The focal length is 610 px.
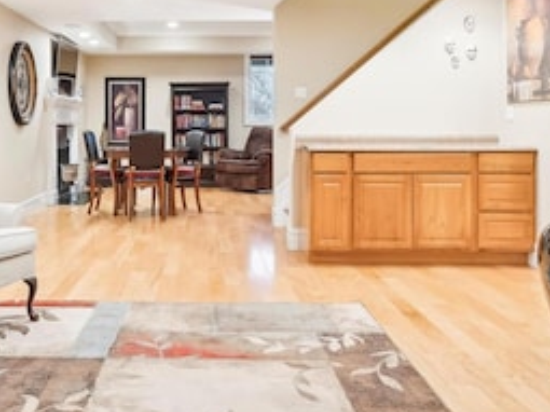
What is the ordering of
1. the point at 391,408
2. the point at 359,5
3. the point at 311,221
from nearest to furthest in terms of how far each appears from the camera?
the point at 391,408
the point at 311,221
the point at 359,5

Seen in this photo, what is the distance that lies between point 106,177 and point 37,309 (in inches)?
157

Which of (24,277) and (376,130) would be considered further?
(376,130)

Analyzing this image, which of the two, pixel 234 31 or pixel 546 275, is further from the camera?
pixel 234 31

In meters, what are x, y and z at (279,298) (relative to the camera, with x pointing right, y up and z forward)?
(0.00, -0.53, 3.84)

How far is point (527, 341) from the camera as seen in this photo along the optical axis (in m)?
3.28

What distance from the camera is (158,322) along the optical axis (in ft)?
10.7

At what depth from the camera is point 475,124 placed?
5490mm

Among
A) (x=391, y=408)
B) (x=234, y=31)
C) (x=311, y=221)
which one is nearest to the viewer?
(x=391, y=408)

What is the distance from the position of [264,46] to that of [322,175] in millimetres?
5596

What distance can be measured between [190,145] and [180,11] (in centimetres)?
343

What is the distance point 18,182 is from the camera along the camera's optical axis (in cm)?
645

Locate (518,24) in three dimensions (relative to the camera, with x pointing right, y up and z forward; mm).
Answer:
(1858, 1435, 4900)

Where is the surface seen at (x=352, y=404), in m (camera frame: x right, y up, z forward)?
(0.26, -0.70, 2.46)

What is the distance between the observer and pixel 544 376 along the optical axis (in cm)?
285

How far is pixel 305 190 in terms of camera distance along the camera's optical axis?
5256mm

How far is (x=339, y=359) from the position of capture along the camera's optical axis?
114 inches

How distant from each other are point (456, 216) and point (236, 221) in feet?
8.16

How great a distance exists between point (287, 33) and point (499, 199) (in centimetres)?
237

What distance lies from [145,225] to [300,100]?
201 cm

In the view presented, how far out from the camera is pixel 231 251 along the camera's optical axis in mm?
5136

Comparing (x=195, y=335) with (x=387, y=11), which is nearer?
(x=195, y=335)

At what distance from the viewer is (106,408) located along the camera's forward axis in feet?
7.52
